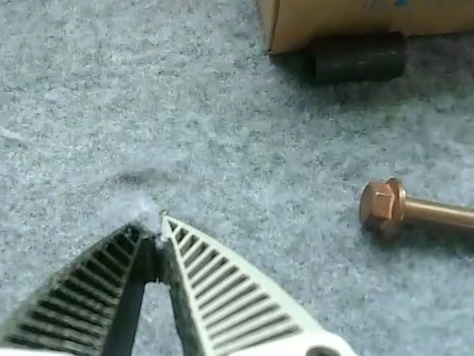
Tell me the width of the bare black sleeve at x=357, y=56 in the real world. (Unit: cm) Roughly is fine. 2 cm
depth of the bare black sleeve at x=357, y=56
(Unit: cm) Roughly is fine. 17 cm
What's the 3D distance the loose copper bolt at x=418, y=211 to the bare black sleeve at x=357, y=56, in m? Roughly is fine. 0.06 m
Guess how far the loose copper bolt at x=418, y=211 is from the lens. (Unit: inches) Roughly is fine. 6 in
